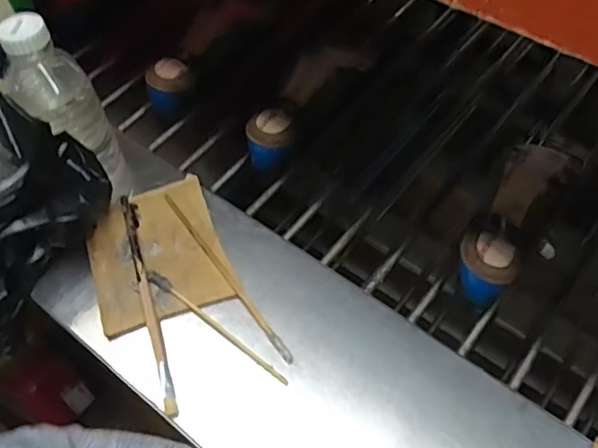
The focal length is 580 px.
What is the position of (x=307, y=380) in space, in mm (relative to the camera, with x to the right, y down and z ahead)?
(8, 162, 603)

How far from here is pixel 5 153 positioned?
628mm

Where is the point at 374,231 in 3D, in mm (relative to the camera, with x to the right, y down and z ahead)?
(142, 13, 1095)

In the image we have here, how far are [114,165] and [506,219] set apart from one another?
0.496 meters

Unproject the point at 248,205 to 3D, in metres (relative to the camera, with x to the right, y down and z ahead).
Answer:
(-0.067, -0.024, 0.783)

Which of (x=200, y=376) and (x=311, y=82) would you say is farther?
(x=311, y=82)

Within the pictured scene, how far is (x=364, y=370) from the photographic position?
60.6 centimetres

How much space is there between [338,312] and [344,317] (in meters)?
0.010

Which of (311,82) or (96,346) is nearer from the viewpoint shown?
(96,346)

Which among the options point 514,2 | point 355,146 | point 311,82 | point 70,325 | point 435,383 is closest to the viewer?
point 514,2

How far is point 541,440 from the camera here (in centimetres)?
55.9

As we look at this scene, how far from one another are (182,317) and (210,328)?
0.034 meters

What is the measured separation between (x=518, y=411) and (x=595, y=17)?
40.6 cm

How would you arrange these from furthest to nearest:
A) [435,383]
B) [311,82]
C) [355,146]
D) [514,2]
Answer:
[355,146] > [311,82] > [435,383] > [514,2]

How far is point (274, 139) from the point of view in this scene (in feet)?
2.523

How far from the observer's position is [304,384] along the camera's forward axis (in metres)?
0.599

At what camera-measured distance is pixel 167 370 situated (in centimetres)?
60.9

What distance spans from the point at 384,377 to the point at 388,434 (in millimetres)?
58

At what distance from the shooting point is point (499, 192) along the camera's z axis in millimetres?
705

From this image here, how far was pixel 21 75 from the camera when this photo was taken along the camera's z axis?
653 mm

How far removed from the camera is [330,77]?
82.9cm

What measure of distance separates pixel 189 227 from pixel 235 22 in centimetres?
39.9
